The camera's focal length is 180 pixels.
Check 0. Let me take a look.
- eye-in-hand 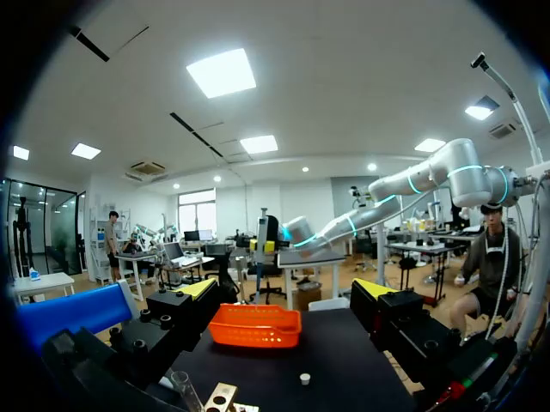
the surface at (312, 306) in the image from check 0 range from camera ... 1.71m
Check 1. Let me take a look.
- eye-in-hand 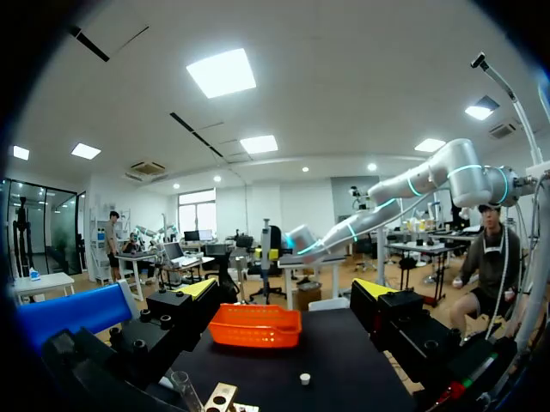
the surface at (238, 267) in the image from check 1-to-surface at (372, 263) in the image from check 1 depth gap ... 1.71m
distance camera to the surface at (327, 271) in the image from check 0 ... 4.00m
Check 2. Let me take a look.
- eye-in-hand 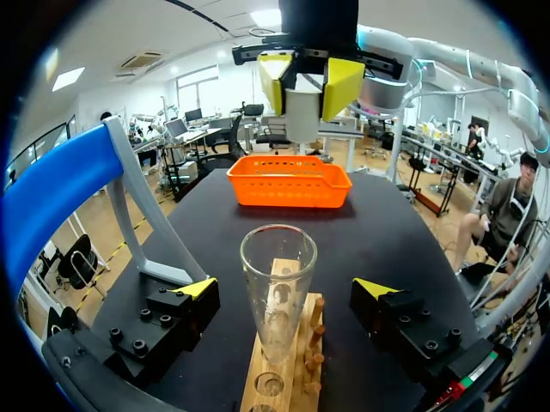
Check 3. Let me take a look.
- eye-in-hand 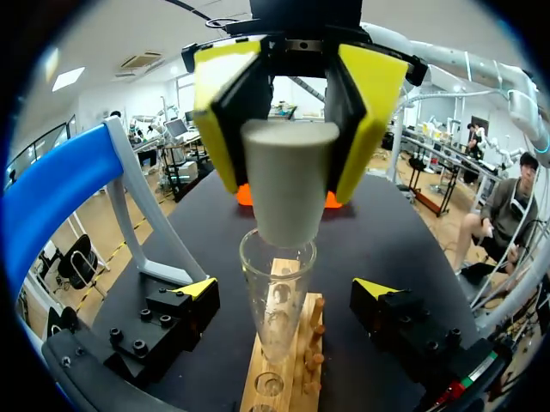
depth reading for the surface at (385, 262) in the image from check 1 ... 4.10m
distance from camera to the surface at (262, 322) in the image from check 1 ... 0.57m
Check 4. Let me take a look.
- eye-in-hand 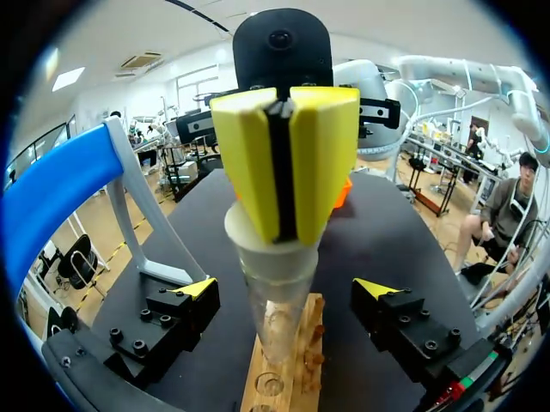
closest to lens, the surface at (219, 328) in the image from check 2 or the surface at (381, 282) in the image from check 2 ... the surface at (219, 328) in the image from check 2
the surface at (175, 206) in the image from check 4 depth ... 1.93m
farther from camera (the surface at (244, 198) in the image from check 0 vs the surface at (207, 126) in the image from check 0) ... the surface at (244, 198) in the image from check 0
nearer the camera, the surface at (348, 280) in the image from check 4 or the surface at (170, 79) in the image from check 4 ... the surface at (348, 280) in the image from check 4
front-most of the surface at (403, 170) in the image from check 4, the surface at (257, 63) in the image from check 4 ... the surface at (257, 63) in the image from check 4
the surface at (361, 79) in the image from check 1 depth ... 1.50m
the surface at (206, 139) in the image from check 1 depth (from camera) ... 2.68m
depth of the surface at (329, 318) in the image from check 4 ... 0.22m
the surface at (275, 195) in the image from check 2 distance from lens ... 0.43m
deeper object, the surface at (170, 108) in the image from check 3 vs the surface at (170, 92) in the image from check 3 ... the surface at (170, 92) in the image from check 3
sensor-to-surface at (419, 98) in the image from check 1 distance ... 1.57m
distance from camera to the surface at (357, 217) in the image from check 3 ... 0.41m
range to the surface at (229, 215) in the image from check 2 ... 0.42m
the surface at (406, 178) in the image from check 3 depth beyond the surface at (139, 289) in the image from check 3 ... 2.34m
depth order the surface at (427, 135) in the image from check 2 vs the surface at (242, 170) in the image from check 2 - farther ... the surface at (427, 135) in the image from check 2
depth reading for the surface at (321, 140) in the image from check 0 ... 3.19m
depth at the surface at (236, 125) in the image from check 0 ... 2.44m
